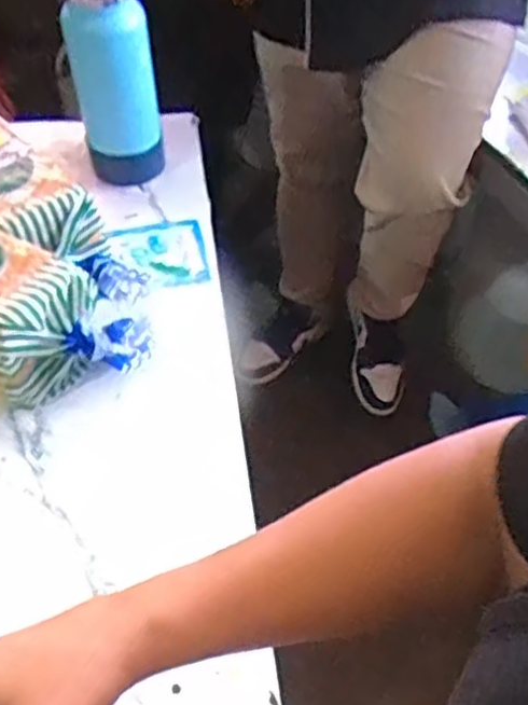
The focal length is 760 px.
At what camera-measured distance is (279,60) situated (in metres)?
1.249

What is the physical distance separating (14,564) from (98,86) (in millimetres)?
583

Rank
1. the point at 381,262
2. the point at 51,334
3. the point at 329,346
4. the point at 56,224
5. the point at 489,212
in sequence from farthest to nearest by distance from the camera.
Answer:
1. the point at 329,346
2. the point at 381,262
3. the point at 489,212
4. the point at 56,224
5. the point at 51,334

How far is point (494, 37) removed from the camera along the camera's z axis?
1043 mm

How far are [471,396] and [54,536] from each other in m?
1.067

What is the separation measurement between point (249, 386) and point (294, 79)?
673 mm

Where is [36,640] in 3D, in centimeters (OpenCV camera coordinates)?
(-9.5, 12.0, 30.9)

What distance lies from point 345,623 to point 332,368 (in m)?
1.280

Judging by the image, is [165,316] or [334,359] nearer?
[165,316]

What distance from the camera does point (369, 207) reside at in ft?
4.112

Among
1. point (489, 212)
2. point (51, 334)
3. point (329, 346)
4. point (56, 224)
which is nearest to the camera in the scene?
point (51, 334)

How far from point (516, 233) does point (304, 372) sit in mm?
612

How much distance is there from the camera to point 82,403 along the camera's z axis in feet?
2.500

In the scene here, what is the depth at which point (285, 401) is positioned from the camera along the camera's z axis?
5.621 ft

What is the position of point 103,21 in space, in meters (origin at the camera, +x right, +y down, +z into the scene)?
(-0.172, -0.355, 0.906)

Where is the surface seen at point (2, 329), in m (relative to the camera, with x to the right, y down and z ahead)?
(-0.228, -0.017, 0.693)

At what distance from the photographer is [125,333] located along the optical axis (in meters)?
0.749

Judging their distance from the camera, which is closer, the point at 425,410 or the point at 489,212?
the point at 489,212

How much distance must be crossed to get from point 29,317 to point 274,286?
0.858 m

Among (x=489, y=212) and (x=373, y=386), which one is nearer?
(x=489, y=212)

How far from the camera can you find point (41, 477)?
2.342 feet

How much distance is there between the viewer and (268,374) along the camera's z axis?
1680 mm

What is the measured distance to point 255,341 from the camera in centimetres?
163.8
